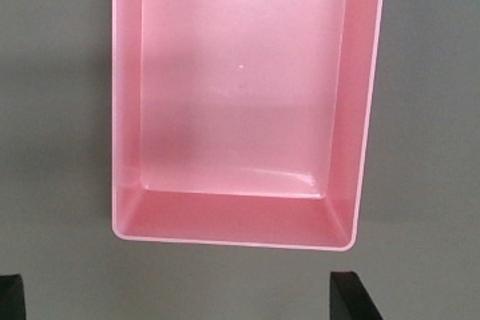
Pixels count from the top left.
What's the planar correction from the current tool axis to the pink bin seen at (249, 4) (centimetres)? The offset is 5.5 centimeters right and 10.8 centimeters up.
By how much should the gripper move forward to bring its tips level with the pink bin (centimetres)? Roughly 41.0 centimeters.
